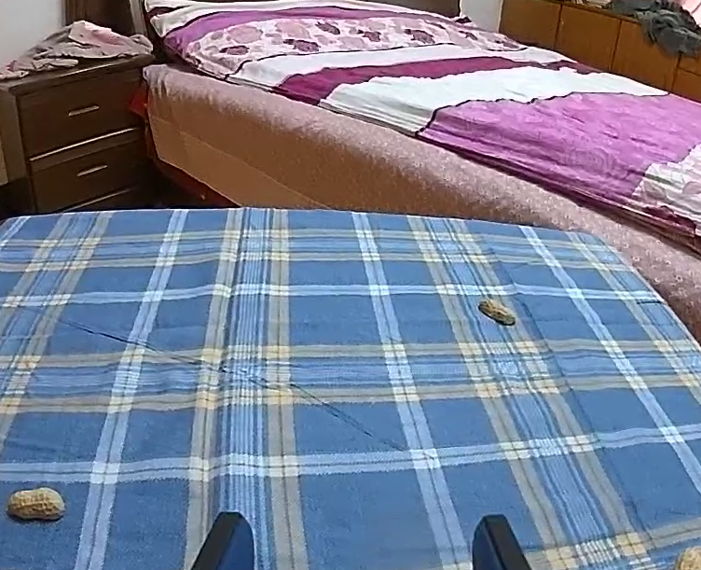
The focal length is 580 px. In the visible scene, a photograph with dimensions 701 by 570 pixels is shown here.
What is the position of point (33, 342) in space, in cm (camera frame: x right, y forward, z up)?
(-19.7, 31.6, -2.9)

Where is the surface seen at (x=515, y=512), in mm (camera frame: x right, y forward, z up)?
(75, 237, -101)

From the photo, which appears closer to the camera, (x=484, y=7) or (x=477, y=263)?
(x=477, y=263)

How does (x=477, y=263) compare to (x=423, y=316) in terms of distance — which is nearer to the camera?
(x=423, y=316)

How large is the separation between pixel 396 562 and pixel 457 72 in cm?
159.9

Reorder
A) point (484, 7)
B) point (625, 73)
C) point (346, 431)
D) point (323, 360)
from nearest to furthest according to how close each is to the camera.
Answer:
point (346, 431), point (323, 360), point (625, 73), point (484, 7)

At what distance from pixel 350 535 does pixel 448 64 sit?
1.70 meters

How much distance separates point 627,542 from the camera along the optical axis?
0.731ft

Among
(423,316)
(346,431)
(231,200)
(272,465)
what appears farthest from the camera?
(231,200)

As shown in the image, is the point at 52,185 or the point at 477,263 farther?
the point at 52,185

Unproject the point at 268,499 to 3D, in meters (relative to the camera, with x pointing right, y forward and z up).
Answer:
(-0.037, 0.234, -0.092)

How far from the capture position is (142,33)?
1.70 metres

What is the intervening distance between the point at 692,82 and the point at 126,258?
312.3cm

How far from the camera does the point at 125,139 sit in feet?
5.41

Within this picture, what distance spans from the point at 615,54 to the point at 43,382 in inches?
131.35

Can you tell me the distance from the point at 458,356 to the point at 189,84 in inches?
56.00

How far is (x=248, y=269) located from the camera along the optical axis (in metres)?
0.40

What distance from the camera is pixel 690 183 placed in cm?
78.5

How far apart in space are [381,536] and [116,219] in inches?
14.24

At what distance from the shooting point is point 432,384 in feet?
1.02

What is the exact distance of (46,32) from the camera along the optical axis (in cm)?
160.6

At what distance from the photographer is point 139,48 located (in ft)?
5.32

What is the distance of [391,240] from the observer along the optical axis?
18.15 inches
